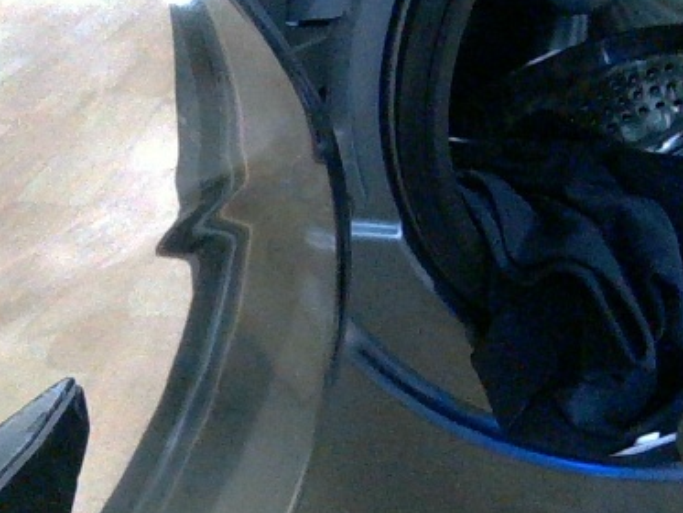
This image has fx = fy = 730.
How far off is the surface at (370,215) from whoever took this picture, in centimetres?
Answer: 42.6 cm.
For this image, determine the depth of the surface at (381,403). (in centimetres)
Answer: 48.2 cm.
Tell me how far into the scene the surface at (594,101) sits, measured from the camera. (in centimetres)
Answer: 81.8 cm.
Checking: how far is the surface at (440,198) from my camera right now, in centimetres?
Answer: 41.3 cm.
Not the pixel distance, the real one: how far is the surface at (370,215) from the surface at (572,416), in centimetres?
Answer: 16.1 cm.
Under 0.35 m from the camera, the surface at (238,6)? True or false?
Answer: True.
